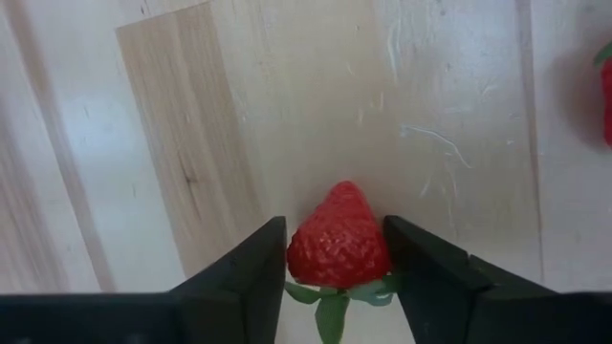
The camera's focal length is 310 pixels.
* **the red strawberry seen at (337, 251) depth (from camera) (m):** 0.09
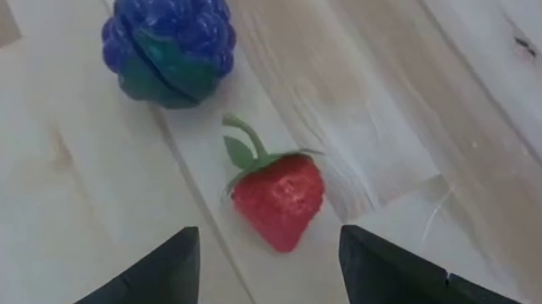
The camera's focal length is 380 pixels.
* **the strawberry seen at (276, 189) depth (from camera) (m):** 0.13
